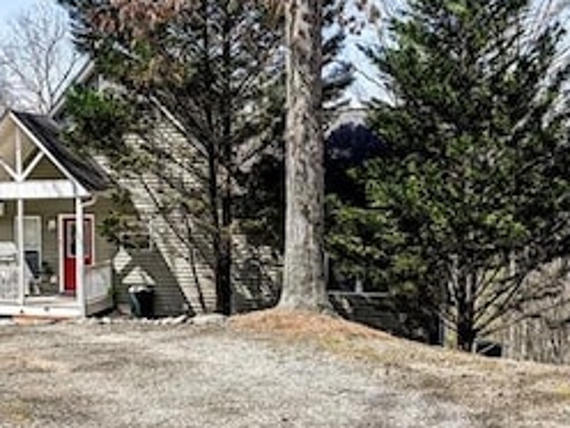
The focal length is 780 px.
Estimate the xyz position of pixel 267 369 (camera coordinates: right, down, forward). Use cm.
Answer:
(-19, 155, 784)

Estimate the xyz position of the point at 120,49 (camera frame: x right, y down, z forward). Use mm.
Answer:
(-3221, -3193, 15200)

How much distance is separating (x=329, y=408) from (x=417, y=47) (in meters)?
9.39

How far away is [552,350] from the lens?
54.2ft

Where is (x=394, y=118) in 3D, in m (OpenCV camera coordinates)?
(1.82, -1.64, 14.41)

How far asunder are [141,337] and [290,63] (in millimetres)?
4294

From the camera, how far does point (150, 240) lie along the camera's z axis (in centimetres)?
1769

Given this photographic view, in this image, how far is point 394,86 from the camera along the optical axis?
14837 mm

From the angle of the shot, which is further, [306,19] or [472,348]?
[472,348]

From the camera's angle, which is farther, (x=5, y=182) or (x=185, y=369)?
(x=5, y=182)

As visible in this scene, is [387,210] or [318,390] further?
[387,210]

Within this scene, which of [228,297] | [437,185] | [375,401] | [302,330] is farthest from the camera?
[228,297]

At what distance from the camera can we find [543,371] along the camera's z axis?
848cm

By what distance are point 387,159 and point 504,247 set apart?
2583 mm

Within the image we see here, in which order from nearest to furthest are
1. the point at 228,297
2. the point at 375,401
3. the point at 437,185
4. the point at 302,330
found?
the point at 375,401
the point at 302,330
the point at 437,185
the point at 228,297

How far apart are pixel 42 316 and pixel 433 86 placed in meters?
8.44

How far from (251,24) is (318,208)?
561 centimetres

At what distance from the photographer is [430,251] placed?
548 inches

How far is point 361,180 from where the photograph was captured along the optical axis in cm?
1468

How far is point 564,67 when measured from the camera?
1427cm

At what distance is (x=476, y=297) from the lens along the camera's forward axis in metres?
14.7

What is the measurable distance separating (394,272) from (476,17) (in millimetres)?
4483

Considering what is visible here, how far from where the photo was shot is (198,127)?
15654 millimetres
